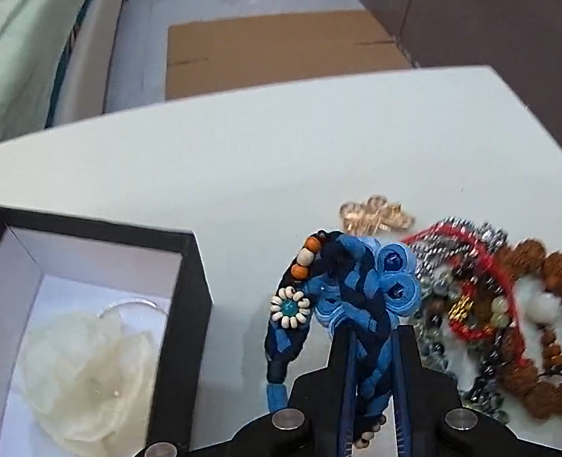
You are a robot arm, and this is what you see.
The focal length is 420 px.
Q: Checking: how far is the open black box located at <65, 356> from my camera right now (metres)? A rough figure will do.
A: 0.16m
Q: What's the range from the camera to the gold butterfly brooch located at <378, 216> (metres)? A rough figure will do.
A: 0.22m
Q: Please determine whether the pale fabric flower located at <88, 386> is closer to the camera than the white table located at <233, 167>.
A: yes
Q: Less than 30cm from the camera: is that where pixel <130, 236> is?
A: yes
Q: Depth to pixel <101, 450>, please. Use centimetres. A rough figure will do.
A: 14cm
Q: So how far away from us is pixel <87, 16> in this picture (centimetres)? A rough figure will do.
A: 74cm
